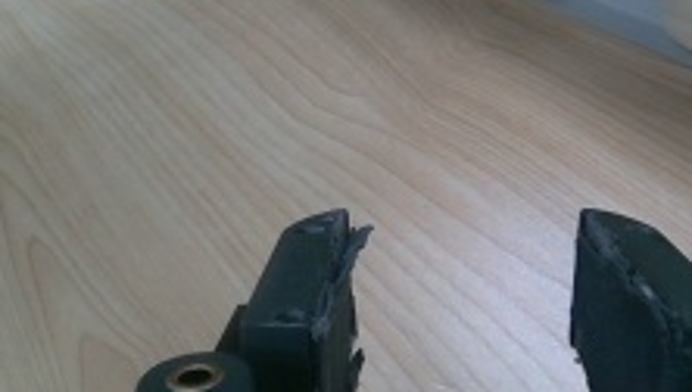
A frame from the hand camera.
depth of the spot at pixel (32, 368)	24.1 centimeters
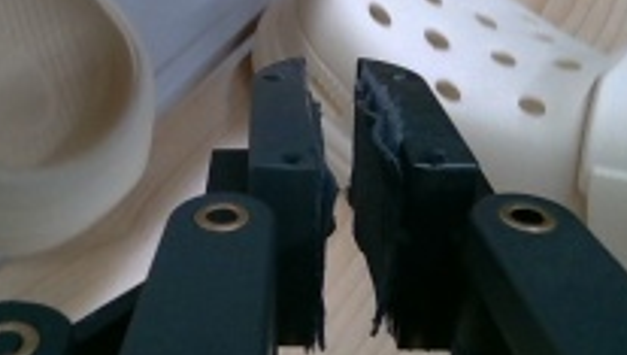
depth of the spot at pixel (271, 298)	6.4 centimeters
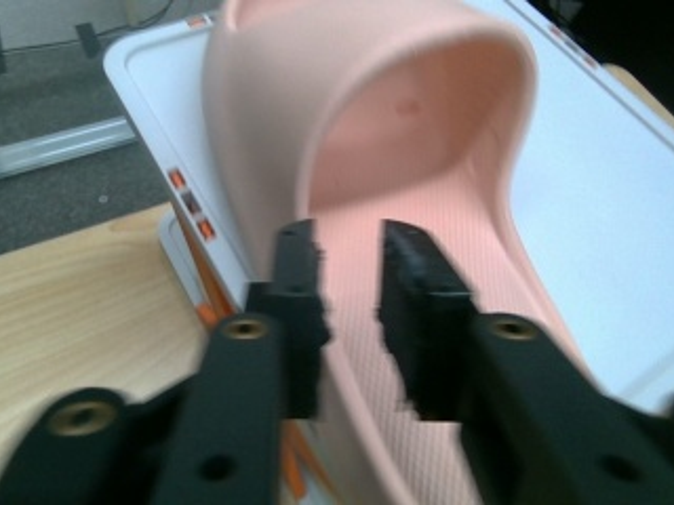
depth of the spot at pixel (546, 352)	7.0 centimeters
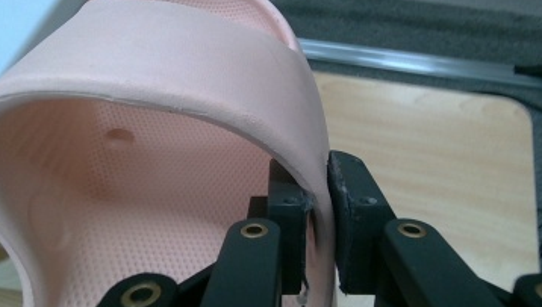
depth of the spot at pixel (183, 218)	16.8 centimeters
